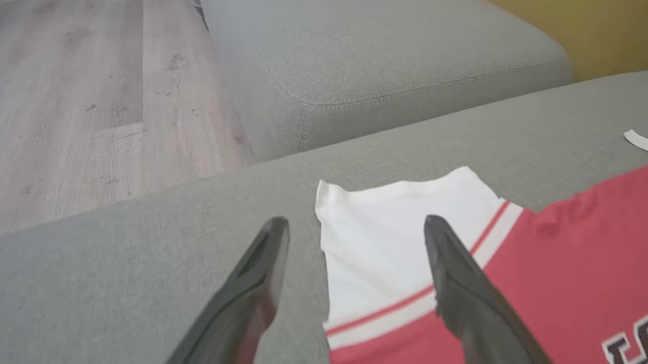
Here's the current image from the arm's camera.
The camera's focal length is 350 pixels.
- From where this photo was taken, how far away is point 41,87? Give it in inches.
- It's roughly 47.6in from the lens.
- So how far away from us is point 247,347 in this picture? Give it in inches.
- I'd say 2.8in.
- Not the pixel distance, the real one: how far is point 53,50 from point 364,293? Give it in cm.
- I get 171.9cm.
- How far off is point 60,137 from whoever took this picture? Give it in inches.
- I'd say 39.3in.
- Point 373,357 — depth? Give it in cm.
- Close to 17.8cm.
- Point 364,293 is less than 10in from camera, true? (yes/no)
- Yes
